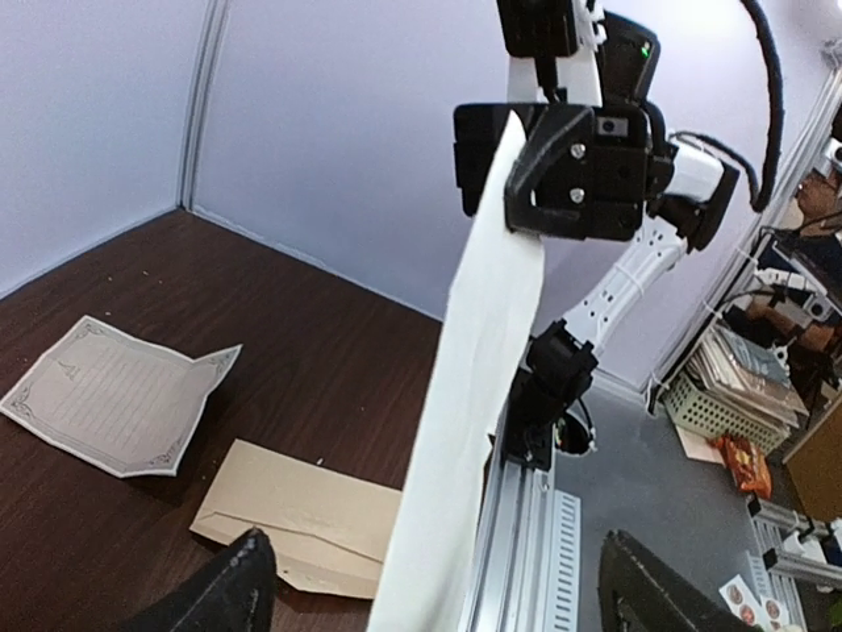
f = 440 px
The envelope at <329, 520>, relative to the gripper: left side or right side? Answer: left
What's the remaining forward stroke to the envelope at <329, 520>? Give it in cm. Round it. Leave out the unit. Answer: 22
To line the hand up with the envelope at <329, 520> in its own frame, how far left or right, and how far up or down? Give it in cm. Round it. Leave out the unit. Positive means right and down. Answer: [-10, 24]
